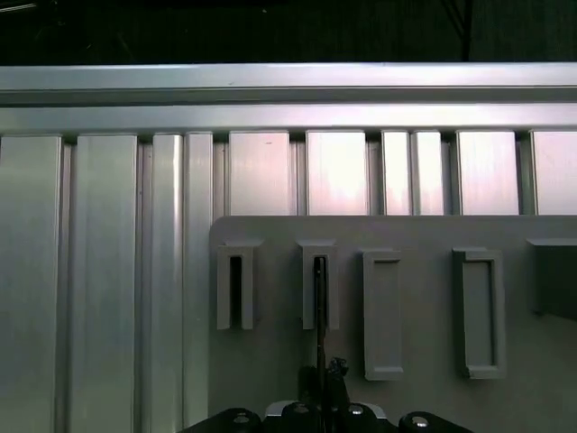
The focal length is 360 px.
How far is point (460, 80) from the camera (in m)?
0.185
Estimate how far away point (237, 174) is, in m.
0.181
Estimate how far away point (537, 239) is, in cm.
17.7
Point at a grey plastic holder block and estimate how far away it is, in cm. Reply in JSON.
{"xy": [480, 334], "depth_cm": 16.5}
